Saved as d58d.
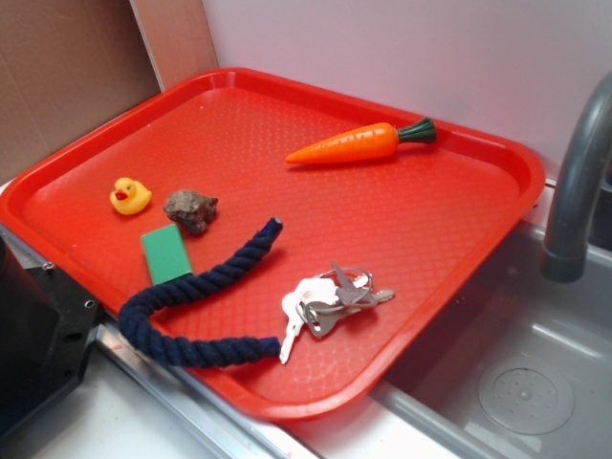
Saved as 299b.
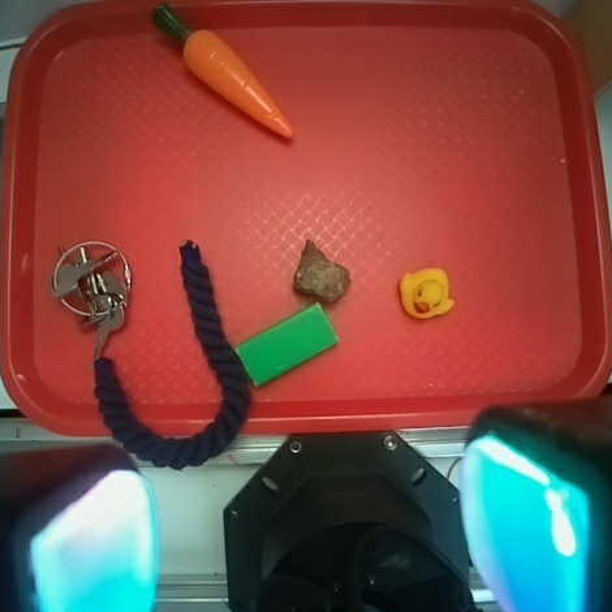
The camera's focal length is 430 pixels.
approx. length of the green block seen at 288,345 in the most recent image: 6.3 cm.
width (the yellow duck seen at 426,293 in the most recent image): 3.3 cm.
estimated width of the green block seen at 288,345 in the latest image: 3.0 cm.
